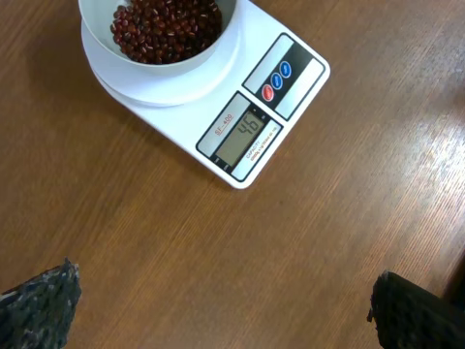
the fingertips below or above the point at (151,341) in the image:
Above
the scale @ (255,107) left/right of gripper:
Right
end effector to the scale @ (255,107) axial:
22.4cm
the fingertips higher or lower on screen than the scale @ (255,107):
Lower
